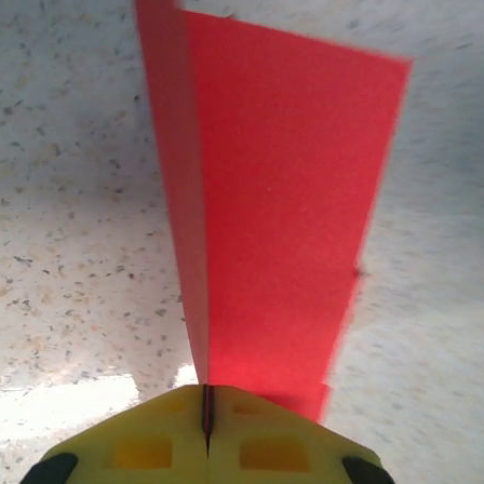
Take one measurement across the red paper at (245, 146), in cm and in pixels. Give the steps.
Physical size ~ 15.0 cm
Opposite edges: (194, 357), (273, 31)
Size in the image = sqrt((273 - 194)**2 + (357 - 31)**2) = 335 px
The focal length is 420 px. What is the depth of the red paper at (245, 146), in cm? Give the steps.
Depth = focal length * physical size / size in the image = 420 * 15.0 / 335 = 18.8 cm
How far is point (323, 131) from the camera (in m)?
0.20
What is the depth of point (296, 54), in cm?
18.8
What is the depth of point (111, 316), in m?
0.17
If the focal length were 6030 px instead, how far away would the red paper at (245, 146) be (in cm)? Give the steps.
Depth = focal length * physical size / size in the image = 6030 * 15.0 / 335 = 270.0 cm
